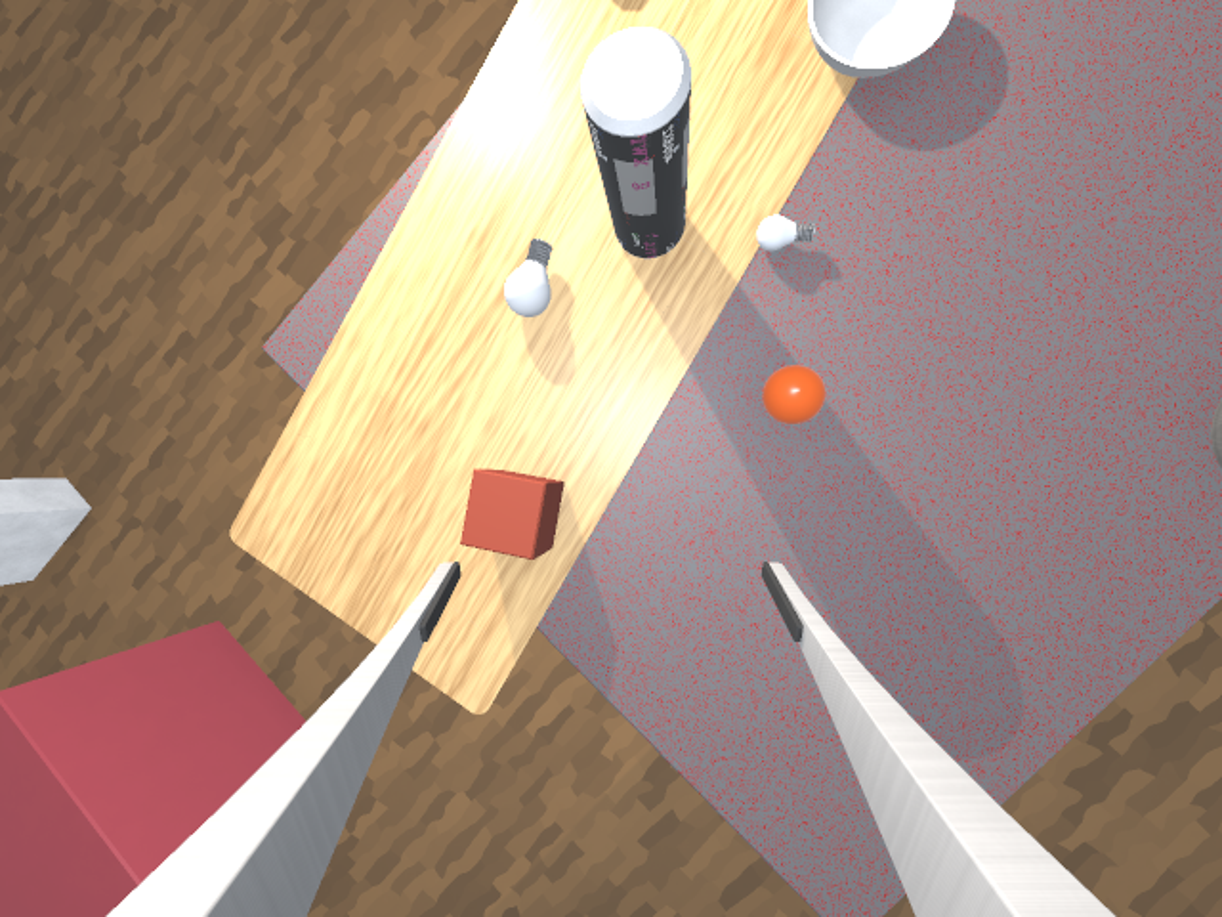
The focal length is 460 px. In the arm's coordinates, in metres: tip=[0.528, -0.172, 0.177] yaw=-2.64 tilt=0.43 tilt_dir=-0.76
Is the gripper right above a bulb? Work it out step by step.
Bulb: at (529, 281)
Spot straight below the gripper: (649, 512)
Gap right in the image ≈ -0.082 m
Gap up in the image ≈ 0.164 m
Image right, in the arm's axes = (cos(yaw), sin(yaw)) = (cos(-2.64), sin(-2.64)) = (-0.877, -0.481)
Image up, in the arm's axes = (-sin(yaw), cos(yaw)) = (0.481, -0.877)
Move = gap right · image right + gap up · image up = -0.082 · (-0.877, -0.481) + 0.164 · (0.481, -0.877) = (0.151, -0.104) m
Target = tip + move = (0.528, -0.172) + (0.151, -0.104) = (0.679, -0.276) m
Distance to move = √(0.151² + (-0.104)²) = 0.183 m
Lined up (within 0.02 m)? 0.183 ≥ 0.02, so no
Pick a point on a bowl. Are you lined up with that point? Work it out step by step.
Bowl: at (875, 33)
Spot straight below the gripper: (649, 512)
Gap right in the image ≈ 0.161 m
Gap up in the image ≈ 0.341 m
Image right, in the arm's axes = (cos(yaw), sin(yaw)) = (cos(-2.64), sin(-2.64)) = (-0.877, -0.481)
Image up, in the arm's axes = (-sin(yaw), cos(yaw)) = (0.481, -0.877)
Move = gap right · image right + gap up · image up = 0.161 · (-0.877, -0.481) + 0.341 · (0.481, -0.877) = (0.023, -0.376) m
Target = tip + move = (0.528, -0.172) + (0.023, -0.376) = (0.551, -0.548) m
Distance to move = √(0.023² + (-0.376)²) = 0.377 m
Lined up (within 0.02 m)? 0.377 ≥ 0.02, so no
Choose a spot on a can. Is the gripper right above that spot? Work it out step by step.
Can: at (640, 134)
Spot straight below the gripper: (649, 512)
Gap right in the image ≈ 0.003 m
Gap up in the image ≈ 0.189 m
Image right, in the arm's axes = (cos(yaw), sin(yaw)) = (cos(-2.64), sin(-2.64)) = (-0.877, -0.481)
Image up, in the arm's axes = (-sin(yaw), cos(yaw)) = (0.481, -0.877)
Move = gap right · image right + gap up · image up = 0.003 · (-0.877, -0.481) + 0.189 · (0.481, -0.877) = (0.088, -0.167) m
Target = tip + move = (0.528, -0.172) + (0.088, -0.167) = (0.616, -0.339) m
Distance to move = √(0.088² + (-0.167)²) = 0.189 m
Lined up (within 0.02 m)? 0.189 ≥ 0.02, so no
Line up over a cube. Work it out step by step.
Cube: at (512, 512)
Spot straight below the gripper: (649, 512)
Gap right in the image ≈ -0.086 m
Gap up in the image ≈ 0.003 m
Image right, in the arm's axes = (cos(yaw), sin(yaw)) = (cos(-2.64), sin(-2.64)) = (-0.877, -0.481)
Image up, in the arm's axes = (-sin(yaw), cos(yaw)) = (0.481, -0.877)
Move = gap right · image right + gap up · image up = -0.086 · (-0.877, -0.481) + 0.003 · (0.481, -0.877) = (0.077, 0.039) m
Target = tip + move = (0.528, -0.172) + (0.077, 0.039) = (0.605, -0.133) m
Distance to move = √(0.077² + 0.039²) = 0.086 m
Lined up to begin with (within 0.02 m)? 0.086 ≥ 0.02, so no
